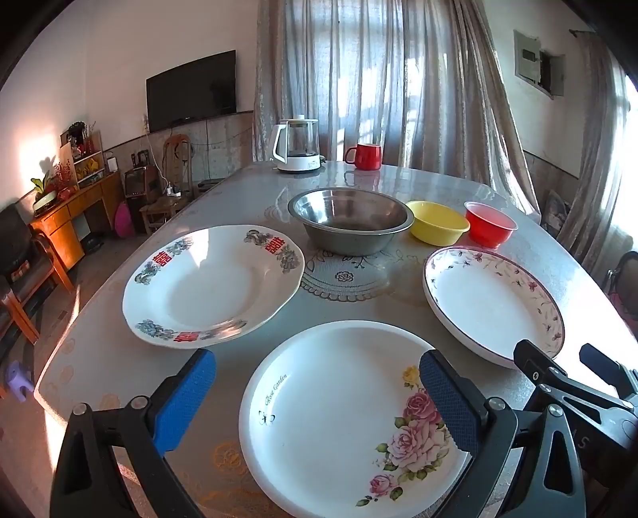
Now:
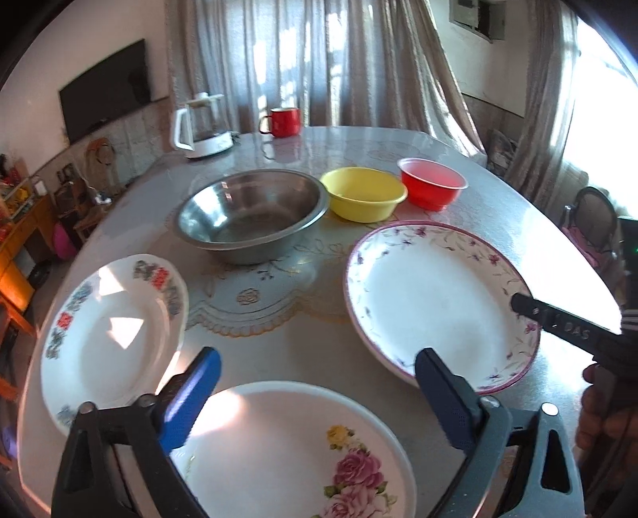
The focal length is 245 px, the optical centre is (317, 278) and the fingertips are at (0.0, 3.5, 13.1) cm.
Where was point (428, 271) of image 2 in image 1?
[481, 285]
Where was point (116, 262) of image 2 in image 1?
[224, 227]
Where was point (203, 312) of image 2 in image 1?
[304, 280]
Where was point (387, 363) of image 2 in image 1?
[458, 337]
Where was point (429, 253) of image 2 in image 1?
[482, 274]
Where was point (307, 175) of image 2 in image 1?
[396, 200]
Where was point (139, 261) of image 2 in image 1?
[252, 230]
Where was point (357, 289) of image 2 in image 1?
[431, 284]
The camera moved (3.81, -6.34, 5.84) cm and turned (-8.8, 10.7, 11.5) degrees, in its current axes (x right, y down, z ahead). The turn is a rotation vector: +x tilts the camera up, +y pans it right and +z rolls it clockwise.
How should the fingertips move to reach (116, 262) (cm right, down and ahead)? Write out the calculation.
In image 1: (224, 227)
Lens distortion: noticeable, but triangulation still works here
With the camera's turn undone = (224, 227) rotated by (8.8, -10.7, -11.5) degrees = (148, 207)
Shift in y = 207 - 262 = -55 px
Pixels from centre = 207 - 278 = -71 px
Depth = (focal length × move down - pixels from centre × move ahead) / shift = (245 × (-6.34) - (-71) × 5.84) / (-55) = (-1553.3 - (-414.64)) / (-55) = -1138.66 / (-55) = 20.7 cm
Right of the camera ≈ -22.7 cm
Down from the camera ≈ -1.8 cm
Offset = (right, down, depth) - fingertips = (-22.7, -1.8, 20.7) - (0.0, 3.5, 13.1) = (-22.7, -5.3, 7.6) cm
If I closed now, would that point be between the fingertips? no
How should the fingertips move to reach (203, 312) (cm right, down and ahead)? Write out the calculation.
In image 1: (304, 280)
Lens distortion: small
With the camera's turn undone = (304, 280) rotated by (8.8, -10.7, -11.5) degrees = (254, 249)
Shift in y = 249 - 312 = -63 px
Pixels from centre = 249 - 278 = -29 px
Depth = (focal length × move down - pixels from centre × move ahead) / shift = (245 × (-6.34) - (-29) × 5.84) / (-63) = (-1553.3 - (-169.36)) / (-63) = -1383.94 / (-63) = 22.0 cm
Right of the camera ≈ -11.2 cm
Down from the camera ≈ 3.3 cm
Offset = (right, down, depth) - fingertips = (-11.2, 3.3, 22.0) - (0.0, 3.5, 13.1) = (-11.2, -0.2, 8.9) cm
If I closed now, would that point be between the fingertips? no
